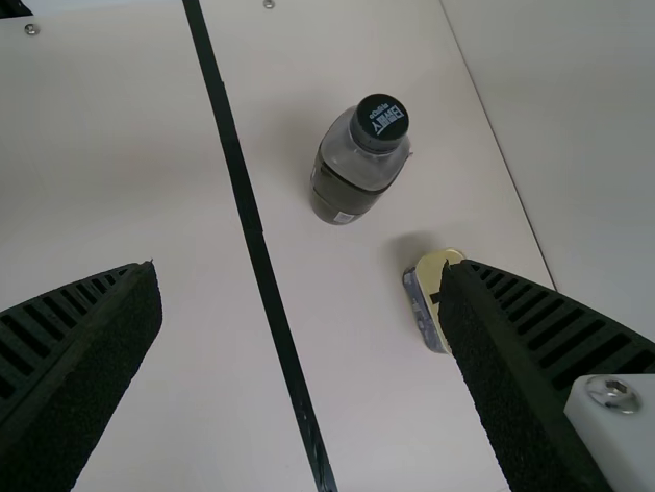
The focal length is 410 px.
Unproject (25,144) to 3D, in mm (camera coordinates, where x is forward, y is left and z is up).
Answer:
(402, 298, 100)

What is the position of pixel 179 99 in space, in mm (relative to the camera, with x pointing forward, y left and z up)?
(440, 159, 158)

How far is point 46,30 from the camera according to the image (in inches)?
17.06

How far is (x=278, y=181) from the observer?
1.432ft

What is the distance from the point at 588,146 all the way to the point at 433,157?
0.155 m

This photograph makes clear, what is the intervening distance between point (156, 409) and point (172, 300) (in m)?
0.097

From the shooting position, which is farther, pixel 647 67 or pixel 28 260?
pixel 28 260

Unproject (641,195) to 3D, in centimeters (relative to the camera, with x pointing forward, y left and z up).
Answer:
(35.0, -27.3, 4.4)

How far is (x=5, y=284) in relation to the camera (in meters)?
0.369

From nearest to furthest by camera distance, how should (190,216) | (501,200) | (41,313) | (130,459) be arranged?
(41,313) < (130,459) < (190,216) < (501,200)

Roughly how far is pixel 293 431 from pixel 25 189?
13.56 inches

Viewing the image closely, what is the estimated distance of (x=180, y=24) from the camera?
462 millimetres

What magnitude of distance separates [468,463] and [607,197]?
0.289m

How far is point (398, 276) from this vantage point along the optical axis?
0.433 metres

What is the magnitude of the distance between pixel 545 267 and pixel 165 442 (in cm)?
43.5

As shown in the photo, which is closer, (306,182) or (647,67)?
(647,67)

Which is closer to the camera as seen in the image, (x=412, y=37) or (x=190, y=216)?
(x=190, y=216)

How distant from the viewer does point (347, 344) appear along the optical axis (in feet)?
1.336

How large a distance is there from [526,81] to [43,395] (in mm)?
496

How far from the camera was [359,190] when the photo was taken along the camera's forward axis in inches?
12.85

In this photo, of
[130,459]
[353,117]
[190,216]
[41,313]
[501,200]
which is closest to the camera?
[41,313]

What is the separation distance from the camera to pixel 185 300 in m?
0.391

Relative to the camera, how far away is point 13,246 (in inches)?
14.86
